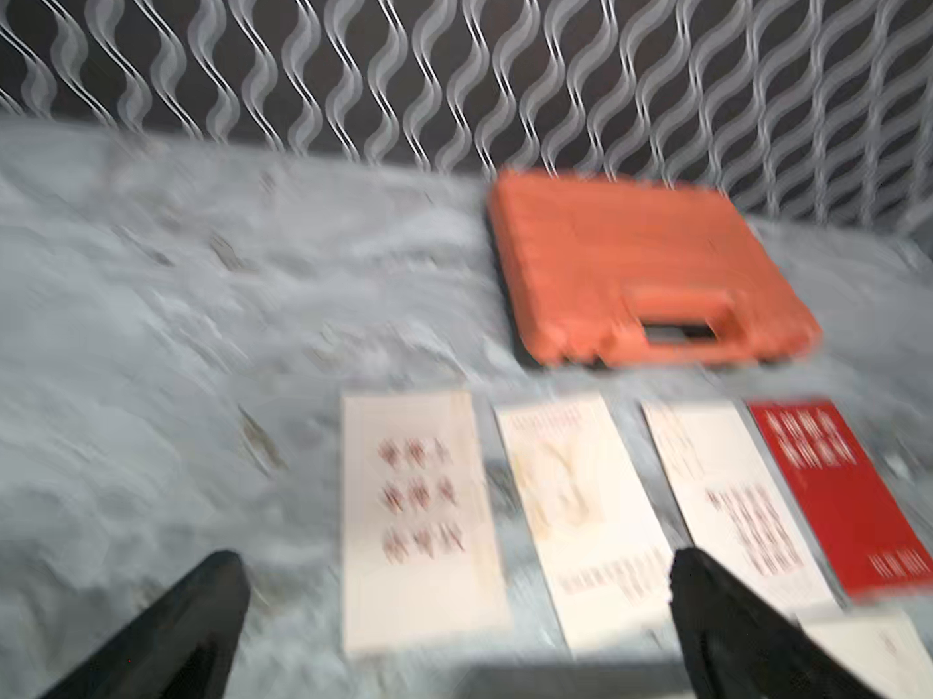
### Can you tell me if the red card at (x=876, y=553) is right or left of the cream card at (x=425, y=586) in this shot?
right

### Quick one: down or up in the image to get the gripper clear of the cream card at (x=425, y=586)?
up

